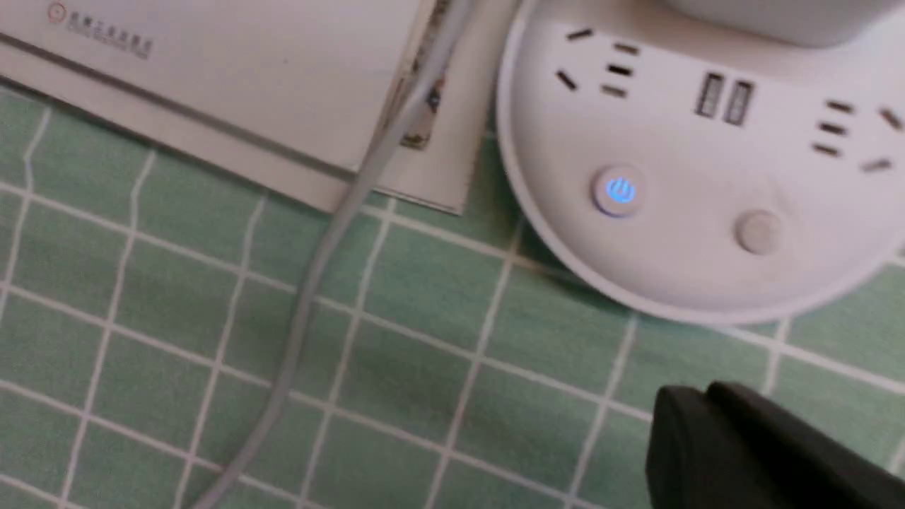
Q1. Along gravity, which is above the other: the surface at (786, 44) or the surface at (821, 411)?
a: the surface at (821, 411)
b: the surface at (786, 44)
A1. b

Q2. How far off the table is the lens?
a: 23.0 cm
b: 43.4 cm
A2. a

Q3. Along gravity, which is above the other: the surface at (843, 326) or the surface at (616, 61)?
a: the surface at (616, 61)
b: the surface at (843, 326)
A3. a

